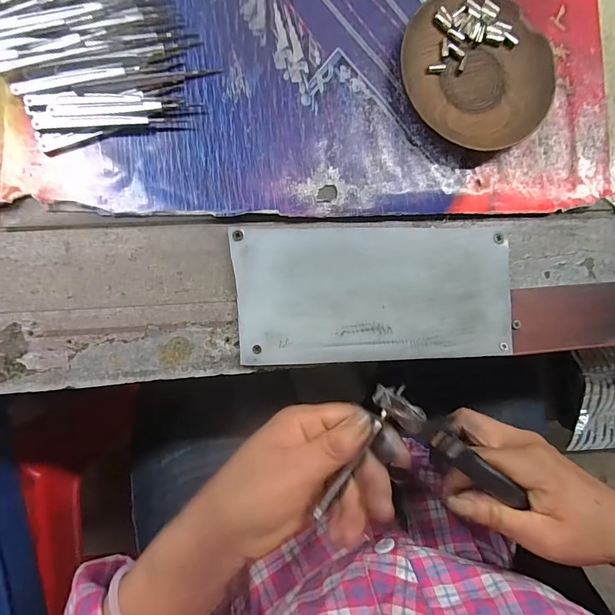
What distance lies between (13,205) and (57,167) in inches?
1.41

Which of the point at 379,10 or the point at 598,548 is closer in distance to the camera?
the point at 598,548

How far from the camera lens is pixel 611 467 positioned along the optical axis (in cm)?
97.0

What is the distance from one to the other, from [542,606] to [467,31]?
38.2cm

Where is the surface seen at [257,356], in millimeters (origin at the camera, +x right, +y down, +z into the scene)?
(-34, 34, 265)

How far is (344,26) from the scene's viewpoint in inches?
11.57

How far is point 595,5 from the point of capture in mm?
321

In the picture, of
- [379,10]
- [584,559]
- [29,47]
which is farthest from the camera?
[379,10]

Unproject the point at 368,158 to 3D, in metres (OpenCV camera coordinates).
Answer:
(0.044, -0.107, 0.290)

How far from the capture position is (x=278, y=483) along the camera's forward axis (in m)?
0.211

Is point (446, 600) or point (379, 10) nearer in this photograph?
point (446, 600)

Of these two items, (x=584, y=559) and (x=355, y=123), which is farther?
(x=355, y=123)

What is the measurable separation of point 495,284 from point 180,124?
24.8 centimetres

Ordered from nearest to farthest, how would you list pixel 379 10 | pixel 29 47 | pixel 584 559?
pixel 584 559 < pixel 29 47 < pixel 379 10

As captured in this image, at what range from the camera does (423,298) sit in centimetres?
28.3

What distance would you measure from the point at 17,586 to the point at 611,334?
55.1 centimetres

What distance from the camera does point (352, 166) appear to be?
288 mm

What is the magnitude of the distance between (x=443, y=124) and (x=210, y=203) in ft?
0.576

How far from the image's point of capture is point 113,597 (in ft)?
0.770

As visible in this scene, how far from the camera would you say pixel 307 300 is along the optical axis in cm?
27.0

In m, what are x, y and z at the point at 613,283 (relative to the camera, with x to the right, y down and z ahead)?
(0.242, -0.018, 0.311)

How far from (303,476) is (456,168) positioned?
24.2 centimetres

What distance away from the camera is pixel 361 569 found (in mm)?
252
